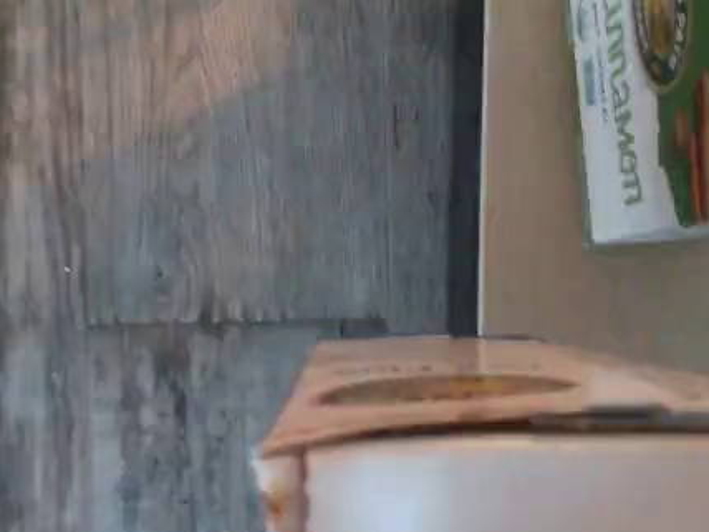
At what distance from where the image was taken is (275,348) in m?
0.436

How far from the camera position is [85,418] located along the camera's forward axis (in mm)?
428

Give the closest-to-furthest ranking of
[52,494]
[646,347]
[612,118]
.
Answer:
[612,118] < [646,347] < [52,494]

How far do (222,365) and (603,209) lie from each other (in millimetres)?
179

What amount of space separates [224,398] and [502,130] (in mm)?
167

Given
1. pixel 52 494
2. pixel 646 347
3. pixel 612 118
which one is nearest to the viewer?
pixel 612 118

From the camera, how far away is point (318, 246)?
439 millimetres

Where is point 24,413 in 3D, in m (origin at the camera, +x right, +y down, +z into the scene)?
(-0.144, 0.064, 0.426)

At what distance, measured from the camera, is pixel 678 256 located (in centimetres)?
36.9

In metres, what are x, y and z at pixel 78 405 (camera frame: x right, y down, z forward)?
(-0.120, 0.061, 0.428)

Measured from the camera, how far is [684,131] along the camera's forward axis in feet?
0.906

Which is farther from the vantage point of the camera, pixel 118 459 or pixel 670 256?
pixel 118 459

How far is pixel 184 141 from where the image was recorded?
437mm

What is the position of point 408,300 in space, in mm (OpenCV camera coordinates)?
(24, 15, 442)

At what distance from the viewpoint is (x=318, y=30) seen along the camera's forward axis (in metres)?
0.444

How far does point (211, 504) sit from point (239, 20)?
0.211m

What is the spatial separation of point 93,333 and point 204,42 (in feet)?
0.445

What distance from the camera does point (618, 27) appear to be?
31.3cm

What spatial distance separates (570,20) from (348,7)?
0.119 metres

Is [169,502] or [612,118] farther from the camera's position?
[169,502]

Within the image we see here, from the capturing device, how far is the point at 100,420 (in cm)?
42.8

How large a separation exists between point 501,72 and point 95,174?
180mm

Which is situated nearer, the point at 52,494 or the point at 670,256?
the point at 670,256
